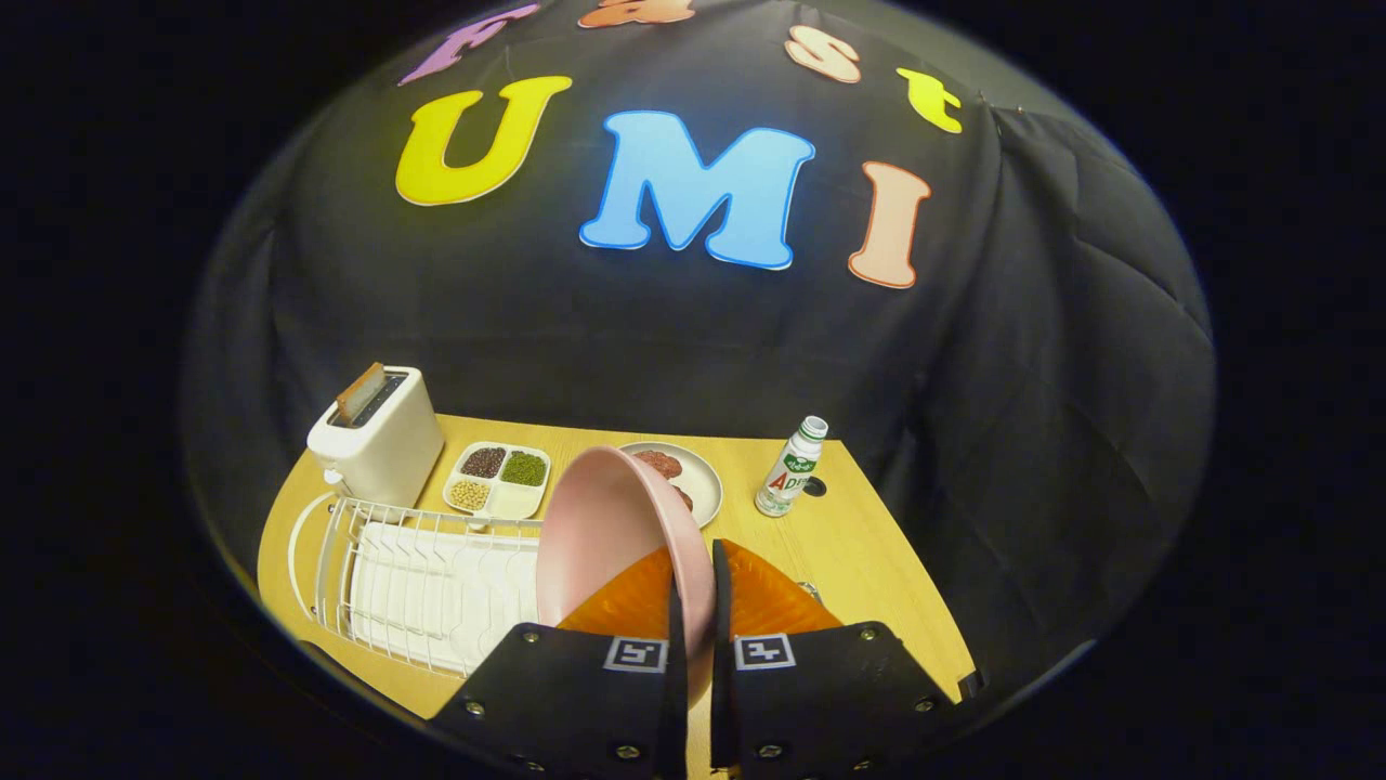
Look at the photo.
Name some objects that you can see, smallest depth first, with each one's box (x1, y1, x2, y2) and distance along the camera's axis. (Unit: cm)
1. blue letter: [579, 112, 814, 270], 40.4 cm
2. white divided plate: [443, 441, 552, 528], 42.5 cm
3. white bottle: [755, 416, 828, 517], 46.5 cm
4. orange letter: [849, 161, 931, 289], 55.9 cm
5. white divided plate: [618, 441, 723, 529], 56.1 cm

